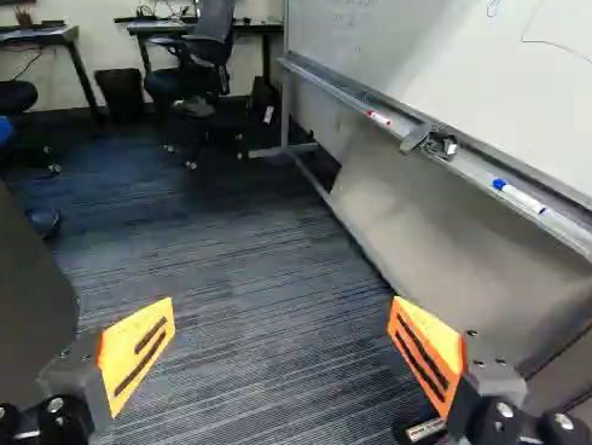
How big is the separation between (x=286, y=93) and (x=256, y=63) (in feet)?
4.472

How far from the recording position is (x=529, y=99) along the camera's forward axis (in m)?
0.641

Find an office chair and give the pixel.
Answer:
(198, 47)

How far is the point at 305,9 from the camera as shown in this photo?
147.3cm

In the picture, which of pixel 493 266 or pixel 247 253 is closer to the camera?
pixel 493 266

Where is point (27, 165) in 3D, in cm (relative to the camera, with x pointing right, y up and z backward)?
(-191.5, 41.2, -192.9)

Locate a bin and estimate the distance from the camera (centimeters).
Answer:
(121, 94), 253.7 centimeters

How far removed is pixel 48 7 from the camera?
2184mm

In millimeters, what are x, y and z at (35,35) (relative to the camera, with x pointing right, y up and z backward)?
(-1747, 1256, -1847)

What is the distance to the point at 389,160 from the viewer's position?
1294mm

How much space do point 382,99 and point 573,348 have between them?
889mm

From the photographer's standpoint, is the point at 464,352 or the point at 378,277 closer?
the point at 464,352

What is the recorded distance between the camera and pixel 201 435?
0.792 m

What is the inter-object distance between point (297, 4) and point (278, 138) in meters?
1.061

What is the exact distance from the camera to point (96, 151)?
216.4 centimetres

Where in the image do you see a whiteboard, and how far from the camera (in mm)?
(458, 47), 764 mm

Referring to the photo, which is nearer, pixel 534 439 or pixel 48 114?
pixel 534 439

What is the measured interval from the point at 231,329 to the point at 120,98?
2.512 m

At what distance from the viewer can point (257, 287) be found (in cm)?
124.0

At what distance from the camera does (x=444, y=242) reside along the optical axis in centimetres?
104.9
